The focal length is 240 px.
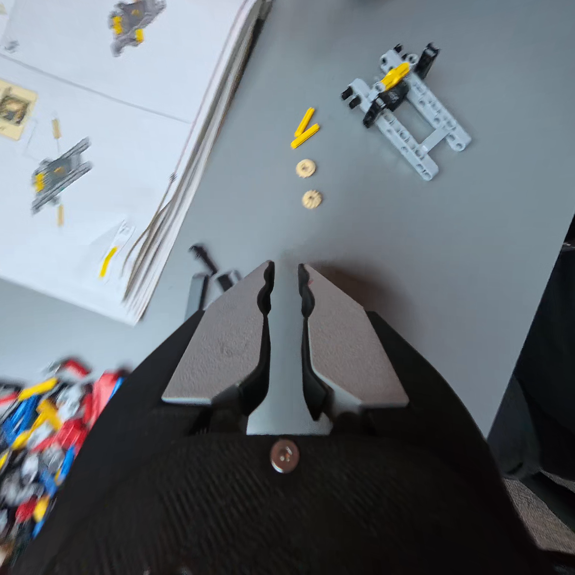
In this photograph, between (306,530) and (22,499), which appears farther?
(22,499)

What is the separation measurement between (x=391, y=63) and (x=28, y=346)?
318mm

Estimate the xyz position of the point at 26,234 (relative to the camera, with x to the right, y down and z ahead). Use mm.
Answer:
(-186, -37, 172)

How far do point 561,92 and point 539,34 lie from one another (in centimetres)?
5.1

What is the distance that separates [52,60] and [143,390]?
26.8 cm

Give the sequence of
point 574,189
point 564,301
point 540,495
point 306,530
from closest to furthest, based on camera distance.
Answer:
point 306,530 → point 574,189 → point 564,301 → point 540,495

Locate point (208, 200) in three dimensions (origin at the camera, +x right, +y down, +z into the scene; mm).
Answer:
(-58, -63, 176)

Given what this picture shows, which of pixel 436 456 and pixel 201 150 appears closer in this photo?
pixel 436 456

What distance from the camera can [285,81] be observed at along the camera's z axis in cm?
18.5

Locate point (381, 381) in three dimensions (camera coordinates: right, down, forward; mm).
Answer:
(27, 27, 69)

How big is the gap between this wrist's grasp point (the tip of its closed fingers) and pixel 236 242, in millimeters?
44

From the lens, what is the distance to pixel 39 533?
43 mm

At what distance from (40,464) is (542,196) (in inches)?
14.89

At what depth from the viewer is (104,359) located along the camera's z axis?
0.538 ft

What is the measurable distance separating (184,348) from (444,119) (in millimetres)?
221

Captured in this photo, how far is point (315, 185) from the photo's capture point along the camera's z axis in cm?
17.6

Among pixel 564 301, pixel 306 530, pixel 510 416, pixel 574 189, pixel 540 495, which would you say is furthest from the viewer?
pixel 540 495

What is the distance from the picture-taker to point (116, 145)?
17.6cm

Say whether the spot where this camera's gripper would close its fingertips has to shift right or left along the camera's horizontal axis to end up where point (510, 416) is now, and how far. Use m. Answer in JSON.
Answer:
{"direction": "right", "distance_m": 0.242}

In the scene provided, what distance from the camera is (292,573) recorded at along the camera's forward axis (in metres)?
0.037

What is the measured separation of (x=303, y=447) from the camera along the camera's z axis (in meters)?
0.051

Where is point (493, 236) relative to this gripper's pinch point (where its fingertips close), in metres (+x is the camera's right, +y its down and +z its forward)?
(0.145, -0.021, 0.017)

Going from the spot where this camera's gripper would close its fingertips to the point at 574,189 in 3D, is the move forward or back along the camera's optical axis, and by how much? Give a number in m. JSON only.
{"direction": "forward", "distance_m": 0.020}

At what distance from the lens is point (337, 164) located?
17.7cm

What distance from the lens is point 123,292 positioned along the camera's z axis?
161mm

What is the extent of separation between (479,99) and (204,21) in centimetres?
21.1
